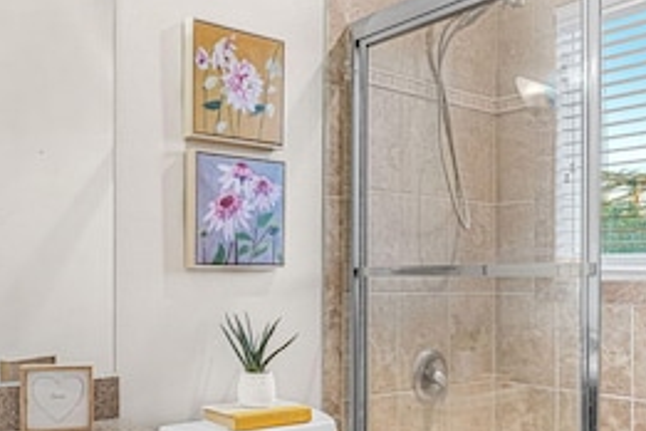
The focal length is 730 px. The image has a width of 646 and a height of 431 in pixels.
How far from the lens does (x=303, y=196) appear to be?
233 centimetres

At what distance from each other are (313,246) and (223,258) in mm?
368

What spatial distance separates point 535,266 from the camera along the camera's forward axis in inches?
78.2

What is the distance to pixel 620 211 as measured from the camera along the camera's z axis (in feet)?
8.14

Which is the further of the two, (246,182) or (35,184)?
(246,182)

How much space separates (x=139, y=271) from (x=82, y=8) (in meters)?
0.68

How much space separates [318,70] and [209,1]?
434 millimetres

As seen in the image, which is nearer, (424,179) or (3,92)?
(3,92)

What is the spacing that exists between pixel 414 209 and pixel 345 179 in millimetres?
256

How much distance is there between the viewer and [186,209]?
79.5 inches

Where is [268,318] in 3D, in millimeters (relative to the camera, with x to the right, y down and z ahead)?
(-170, 316, 2194)

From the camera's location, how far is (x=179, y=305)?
1996mm

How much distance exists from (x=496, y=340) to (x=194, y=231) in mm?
937

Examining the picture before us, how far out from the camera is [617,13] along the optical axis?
2.54 metres

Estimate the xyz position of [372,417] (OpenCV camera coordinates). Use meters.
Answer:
(0.16, 0.66, 2.34)

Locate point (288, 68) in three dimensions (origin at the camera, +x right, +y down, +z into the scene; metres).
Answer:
(-0.12, -0.45, 2.32)

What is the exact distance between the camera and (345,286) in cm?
242

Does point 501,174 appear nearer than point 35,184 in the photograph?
No

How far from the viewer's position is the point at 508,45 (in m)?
2.11

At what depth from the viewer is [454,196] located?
2.28m

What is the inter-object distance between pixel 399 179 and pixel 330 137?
0.26 meters
